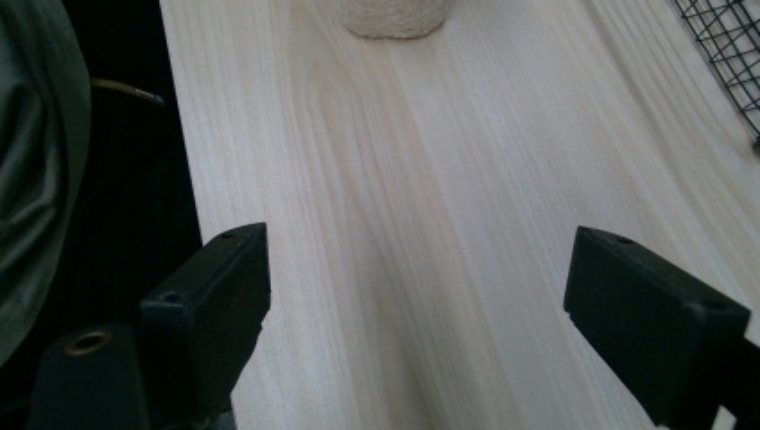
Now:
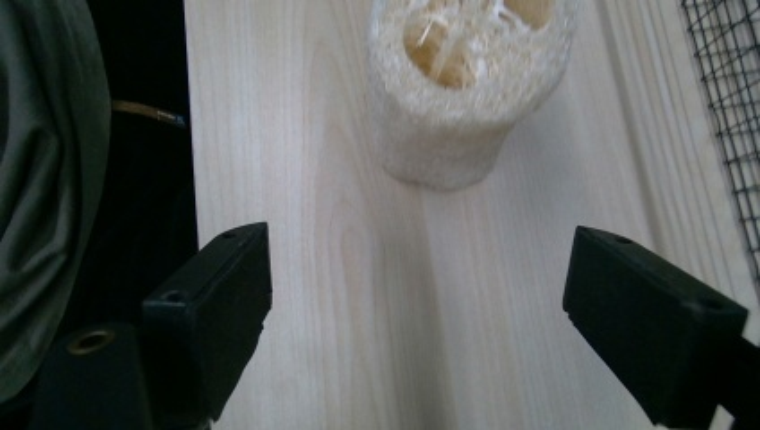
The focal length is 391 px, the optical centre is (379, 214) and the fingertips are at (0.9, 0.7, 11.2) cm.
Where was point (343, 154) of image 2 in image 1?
[310, 27]
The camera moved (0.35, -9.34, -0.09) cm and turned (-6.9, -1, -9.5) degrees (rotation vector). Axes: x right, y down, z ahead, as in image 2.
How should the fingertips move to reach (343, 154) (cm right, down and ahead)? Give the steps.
In image 1: (310, 27)
Lens distortion: small
Corrected for the turn = (310, 27) rotated by (6.9, 1, 9.5) degrees = (350, -43)
Parallax in y = -43 - 154 = -197 px
Pixels from centre = -43 - 214 = -257 px
Depth = (focal length * move down - pixels from centre * move ahead) / parallax = (391 * (-9.34) - (-257) * (-0.09)) / (-197) = (-3651.94 - 23.13) / (-197) = -3675.07 / (-197) = 18.7 cm
Right of the camera = (x - centre x) * depth / focal length = (343 - 379) * 18.7 / 391 = -1.7 cm
Down from the camera = (y - centre y) * depth / focal length = (154 - 214) * 18.7 / 391 = -2.9 cm
Offset = (right, down, depth) - fingertips = (-1.7, -2.9, 18.7) - (0.9, 0.7, 11.2) = (-2.6, -3.6, 7.5) cm
Between the fingers? no
